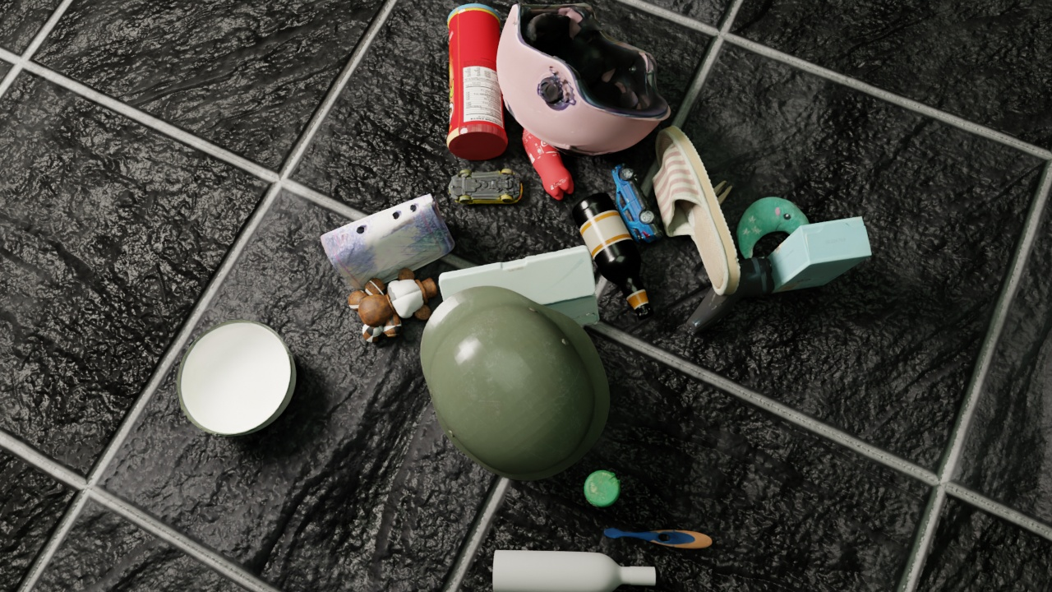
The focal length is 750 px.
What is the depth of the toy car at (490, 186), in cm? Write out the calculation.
Edges: (447, 187), (522, 186)
Real size: about 10.8 cm
Size in the image = sqrt((522 - 447)^2 + (187 - 186)^2) = 75 px
Distance = focal length * real size / size in the image = 750 * 10.8 / 75 = 108.0 cm
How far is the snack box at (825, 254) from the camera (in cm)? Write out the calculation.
Edges: (769, 262), (871, 247)
Real size: about 13.0 cm
Size in the image = sqrt((871 - 769)^2 + (262 - 247)^2) = 103 px
Distance = focal length * real size / size in the image = 750 * 13.0 / 103 = 94.7 cm
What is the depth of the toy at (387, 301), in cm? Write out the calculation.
Edges: (359, 319), (436, 284)
Real size: about 11.6 cm
Size in the image = sqrt((436 - 359)^2 + (319 - 284)^2) = 85 px
Distance = focal length * real size / size in the image = 750 * 11.6 / 85 = 102.4 cm
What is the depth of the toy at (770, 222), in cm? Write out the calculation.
Edges: (739, 250), (803, 213)
Real size: about 10.3 cm
Size in the image = sqrt((803 - 739)^2 + (250 - 213)^2) = 74 px
Distance = focal length * real size / size in the image = 750 * 10.3 / 74 = 104.4 cm
